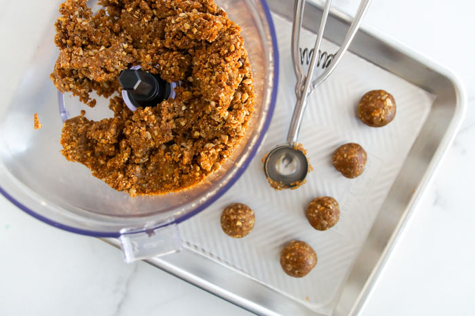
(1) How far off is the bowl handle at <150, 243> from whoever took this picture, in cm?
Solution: 28.1 cm
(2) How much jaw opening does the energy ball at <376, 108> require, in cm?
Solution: 3.4 cm
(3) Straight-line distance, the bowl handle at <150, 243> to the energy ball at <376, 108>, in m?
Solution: 0.226 m
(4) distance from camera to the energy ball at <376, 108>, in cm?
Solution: 33.6 cm
